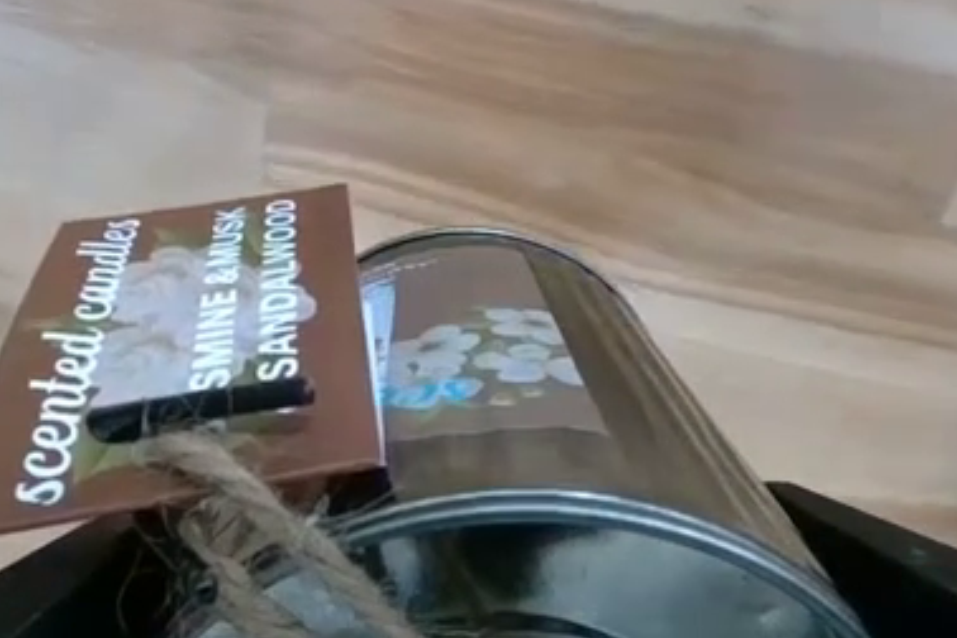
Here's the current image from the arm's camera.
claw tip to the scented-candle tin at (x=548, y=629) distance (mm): 35
